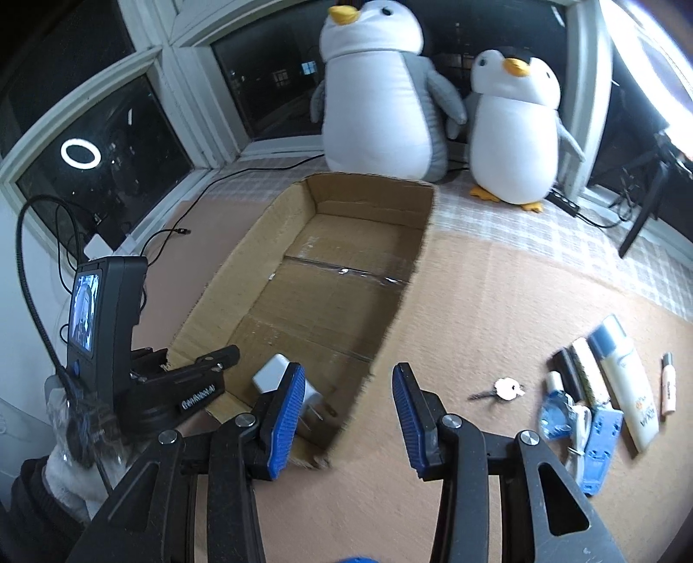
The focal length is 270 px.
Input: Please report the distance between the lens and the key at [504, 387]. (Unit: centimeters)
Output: 18.6 centimeters
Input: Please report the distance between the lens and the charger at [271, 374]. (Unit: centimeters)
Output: 20.2 centimeters
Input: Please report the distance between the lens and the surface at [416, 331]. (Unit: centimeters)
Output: 23.2 centimeters
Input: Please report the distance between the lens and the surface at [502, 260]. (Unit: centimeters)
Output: 25.4 centimeters
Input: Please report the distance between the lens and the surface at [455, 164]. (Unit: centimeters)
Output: 36.3 centimeters
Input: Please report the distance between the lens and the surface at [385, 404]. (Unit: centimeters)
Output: 20.3 centimeters
